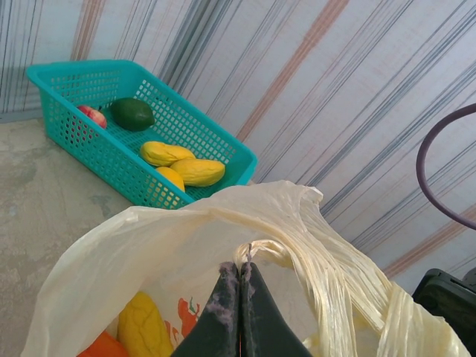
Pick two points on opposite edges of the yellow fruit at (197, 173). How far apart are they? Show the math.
True size ≈ 5.2 cm
Edge pixels: (197, 159), (197, 186)
Size in pixels = 186 - 159 = 27 px
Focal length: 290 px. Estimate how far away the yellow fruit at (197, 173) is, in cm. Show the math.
Distance from the camera = focal length * true size / size in pixels = 290 * 5.2 / 27 = 55.9 cm
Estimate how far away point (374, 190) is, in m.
0.697
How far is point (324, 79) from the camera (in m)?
0.669
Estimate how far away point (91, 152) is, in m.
0.442
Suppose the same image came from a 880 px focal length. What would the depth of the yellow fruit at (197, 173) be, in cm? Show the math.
Distance from the camera = focal length * true size / size in pixels = 880 * 5.2 / 27 = 169.5 cm
